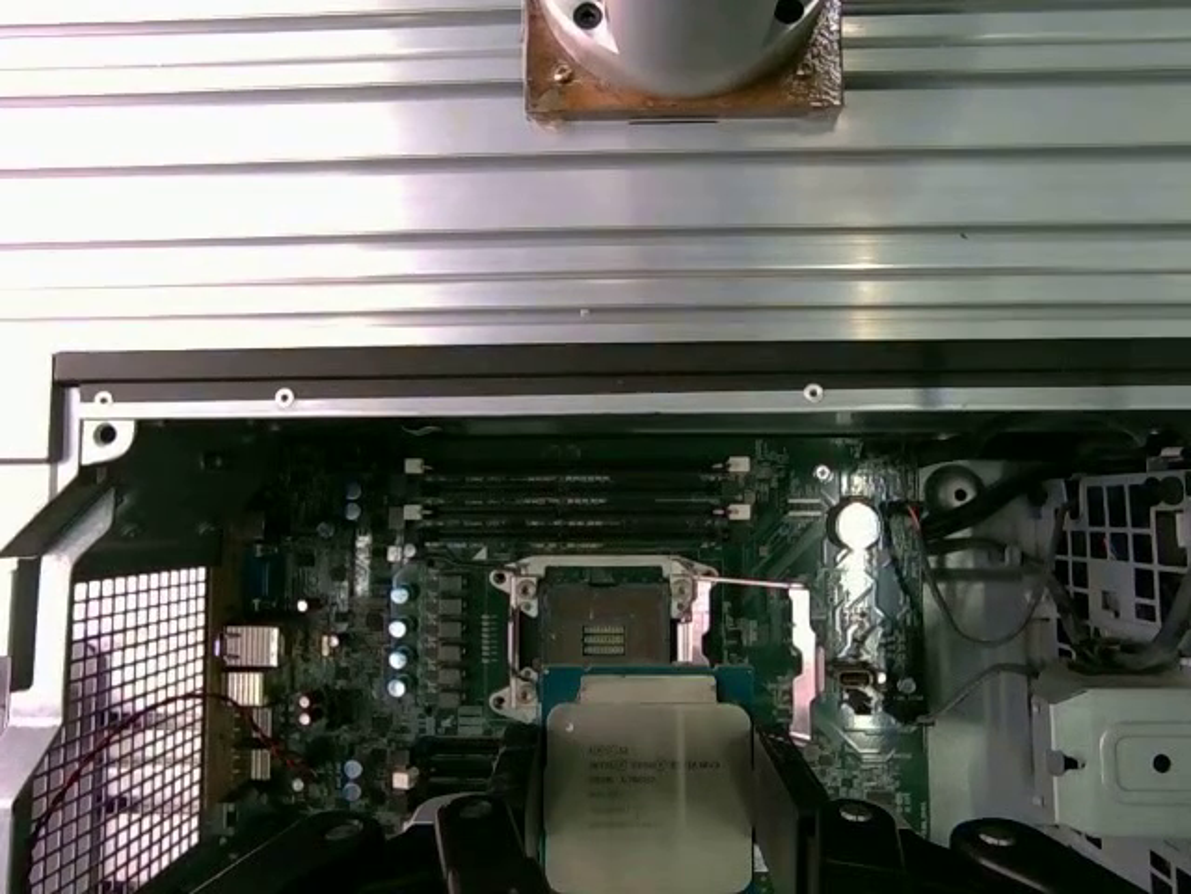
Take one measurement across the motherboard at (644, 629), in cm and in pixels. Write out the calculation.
Real span ≈ 30.2 cm
Edges: (227, 628), (922, 631)
Span in the image = √((922 - 227)² + (631 - 628)²) = 695 px
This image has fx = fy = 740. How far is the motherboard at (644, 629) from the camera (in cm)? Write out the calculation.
Distance = focal length × real span / span in the image = 740 × 30.2 / 695 = 32.2 cm
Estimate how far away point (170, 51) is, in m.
0.39
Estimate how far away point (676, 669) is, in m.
0.17
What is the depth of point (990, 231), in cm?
36.1
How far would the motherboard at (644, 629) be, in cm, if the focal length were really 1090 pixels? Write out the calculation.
Distance = focal length × real span / span in the image = 1090 × 30.2 / 695 = 47.4 cm
